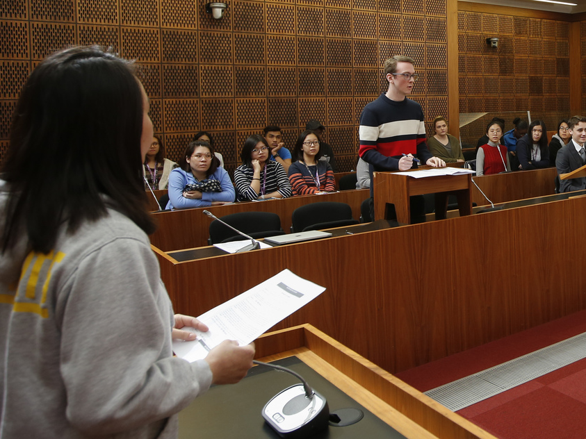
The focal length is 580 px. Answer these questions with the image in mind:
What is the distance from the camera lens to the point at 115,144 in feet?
3.02

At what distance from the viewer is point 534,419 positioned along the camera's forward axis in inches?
102

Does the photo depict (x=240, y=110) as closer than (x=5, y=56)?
No

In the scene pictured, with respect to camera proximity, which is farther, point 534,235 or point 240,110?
point 240,110

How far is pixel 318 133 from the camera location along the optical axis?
269 inches

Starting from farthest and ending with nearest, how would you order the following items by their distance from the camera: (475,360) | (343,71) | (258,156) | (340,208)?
(343,71) → (258,156) → (340,208) → (475,360)

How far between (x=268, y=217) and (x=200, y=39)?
3812 mm

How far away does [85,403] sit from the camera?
32.1 inches

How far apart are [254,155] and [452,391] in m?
3.41

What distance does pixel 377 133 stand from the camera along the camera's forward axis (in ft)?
13.4

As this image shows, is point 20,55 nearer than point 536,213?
No

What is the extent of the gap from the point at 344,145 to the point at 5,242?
765cm

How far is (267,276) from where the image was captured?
9.61 ft

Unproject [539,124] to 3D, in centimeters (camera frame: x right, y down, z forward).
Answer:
(326, -125, 758)

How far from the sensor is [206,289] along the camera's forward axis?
9.06 feet

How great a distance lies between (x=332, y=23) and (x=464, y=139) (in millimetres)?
3921

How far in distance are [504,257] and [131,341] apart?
10.6ft

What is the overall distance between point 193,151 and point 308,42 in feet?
11.7

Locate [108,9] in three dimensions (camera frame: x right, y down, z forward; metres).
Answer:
(-2.10, -2.39, 6.62)

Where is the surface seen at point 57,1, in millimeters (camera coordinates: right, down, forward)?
(-2567, -2375, 6351)

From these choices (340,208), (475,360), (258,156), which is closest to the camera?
(475,360)

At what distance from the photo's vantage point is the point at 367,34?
8.36 m

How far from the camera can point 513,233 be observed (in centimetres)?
370
